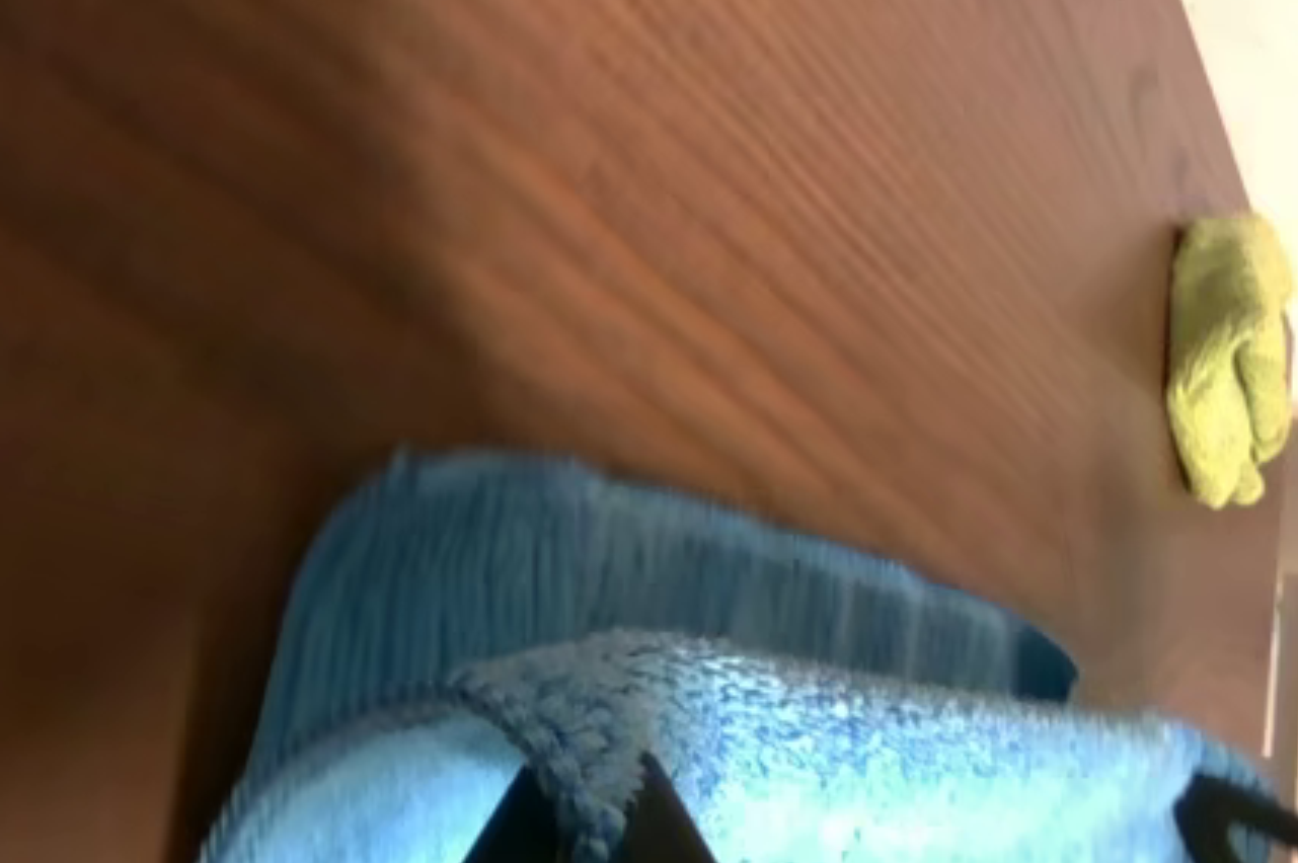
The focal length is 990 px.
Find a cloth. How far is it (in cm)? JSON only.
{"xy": [1232, 284], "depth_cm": 46.7}
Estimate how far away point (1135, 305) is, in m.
0.45
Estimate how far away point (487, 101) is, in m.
0.15
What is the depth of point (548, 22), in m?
0.16
